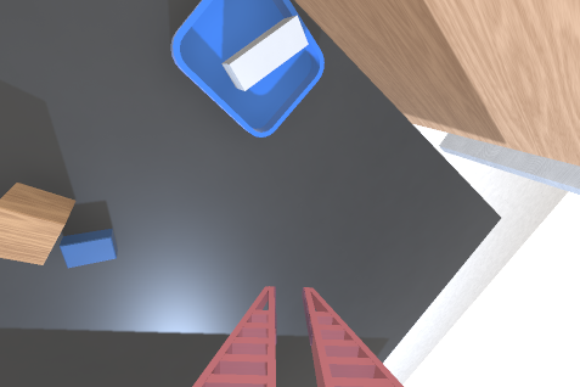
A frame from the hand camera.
Input: How far away is the tray at [234, 32] from the hand's fingertips (m)?
Output: about 0.238 m
Input: In which direction and by how much should the end effector translate sideways to align with pixel [219, 77] (m)?
Output: 0.060 m to the left
Input: How much space is there between your fingertips and the block at [265, 52] (m)?
Output: about 0.211 m
Input: lateral offset of the block at [89, 247] from the end effector's fingertips. Report lengths in m.
Output: 0.192 m to the left
Input: Which direction, left or right, aligns the end effector with the block at [24, 224]?
Output: left
Input: how far forward along the gripper's axis is the block at [89, 247] relative to the finger tips
Report lengths in m.
Output: about 0.137 m
